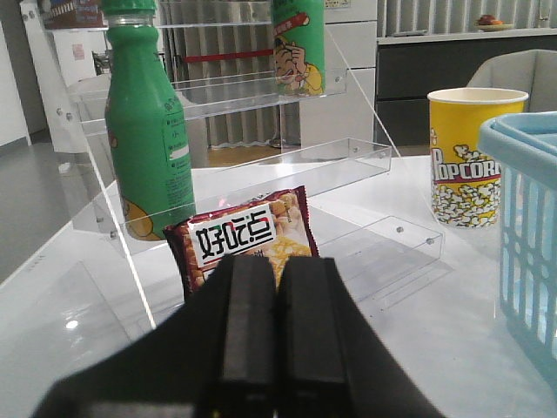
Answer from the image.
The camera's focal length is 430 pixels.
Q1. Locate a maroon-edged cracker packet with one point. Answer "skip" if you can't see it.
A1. (248, 239)

